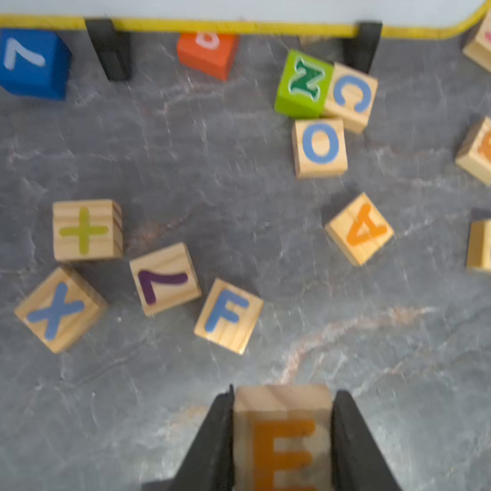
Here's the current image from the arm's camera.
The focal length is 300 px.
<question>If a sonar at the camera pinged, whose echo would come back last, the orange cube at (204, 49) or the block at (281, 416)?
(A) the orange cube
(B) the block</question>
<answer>A</answer>
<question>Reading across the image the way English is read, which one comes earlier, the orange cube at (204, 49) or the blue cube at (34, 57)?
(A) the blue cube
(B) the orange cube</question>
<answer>A</answer>
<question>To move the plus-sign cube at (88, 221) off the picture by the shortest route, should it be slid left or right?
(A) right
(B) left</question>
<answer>B</answer>
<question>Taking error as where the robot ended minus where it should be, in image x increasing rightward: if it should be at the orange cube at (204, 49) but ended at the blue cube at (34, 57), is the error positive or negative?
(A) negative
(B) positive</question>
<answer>A</answer>
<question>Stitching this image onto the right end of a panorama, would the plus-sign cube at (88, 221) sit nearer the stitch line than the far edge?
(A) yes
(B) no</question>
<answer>A</answer>
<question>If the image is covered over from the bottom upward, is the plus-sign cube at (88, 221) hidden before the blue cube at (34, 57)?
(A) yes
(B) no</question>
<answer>A</answer>
